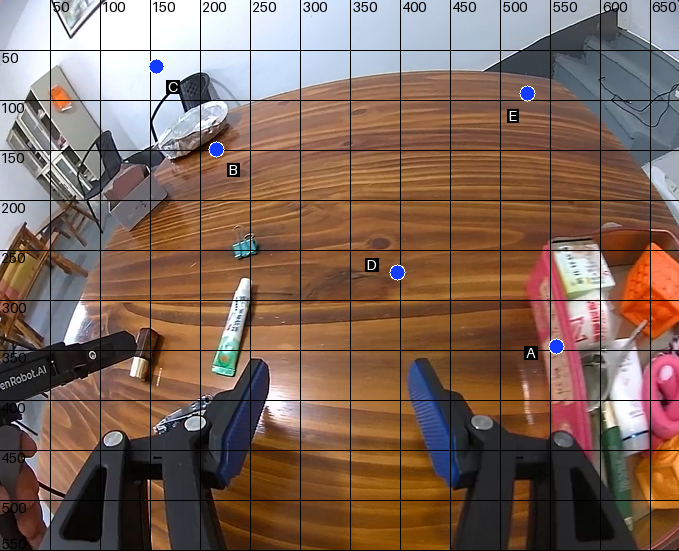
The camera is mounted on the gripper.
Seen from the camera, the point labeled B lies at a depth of 52 centimeters.
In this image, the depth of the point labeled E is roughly 41 centimeters.
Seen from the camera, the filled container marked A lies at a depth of 16 centimeters.
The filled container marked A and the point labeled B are 62 centimeters apart.
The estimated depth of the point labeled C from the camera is 152 centimeters.
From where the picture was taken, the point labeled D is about 26 centimeters away.
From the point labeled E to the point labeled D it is 50 centimeters.
